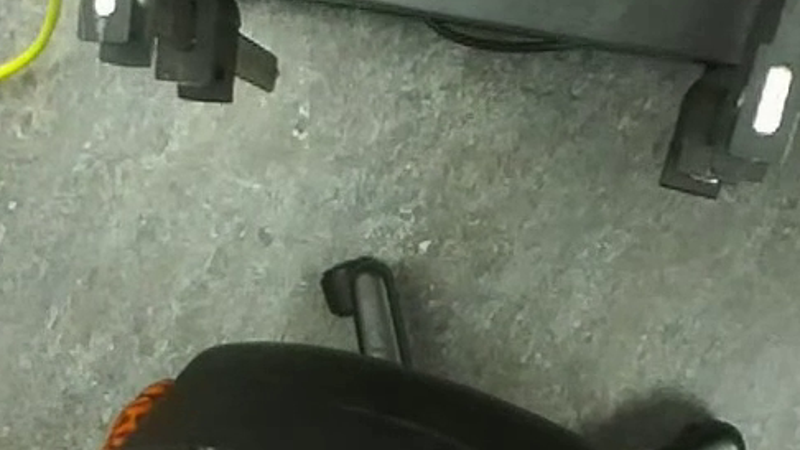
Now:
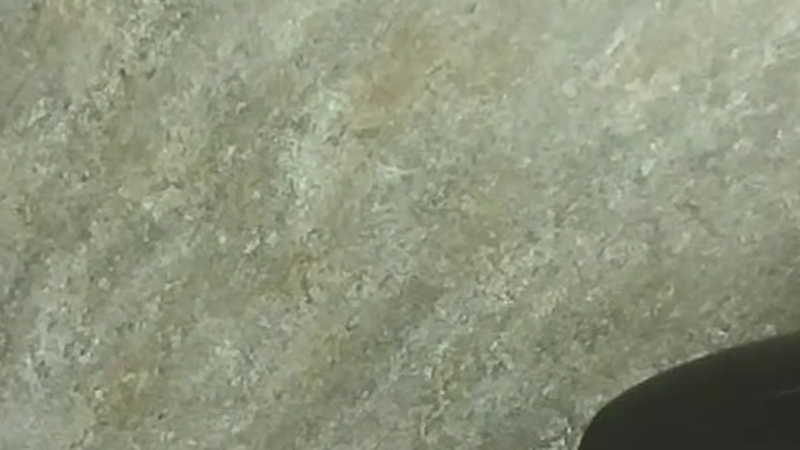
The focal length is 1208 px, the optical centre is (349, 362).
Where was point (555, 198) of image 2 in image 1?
out of view
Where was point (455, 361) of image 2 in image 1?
out of view
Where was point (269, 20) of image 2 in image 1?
out of view
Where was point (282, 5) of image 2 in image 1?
out of view
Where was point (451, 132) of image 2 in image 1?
out of view
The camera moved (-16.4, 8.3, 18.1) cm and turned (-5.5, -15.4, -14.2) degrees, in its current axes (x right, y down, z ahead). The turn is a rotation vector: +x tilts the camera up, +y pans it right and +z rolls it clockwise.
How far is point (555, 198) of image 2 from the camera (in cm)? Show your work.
In image 1: out of view, so can't triangulate
Depth by eye ~ 108.1 cm
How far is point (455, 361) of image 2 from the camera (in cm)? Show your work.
In image 1: out of view, so can't triangulate
Depth by eye ~ 114.7 cm
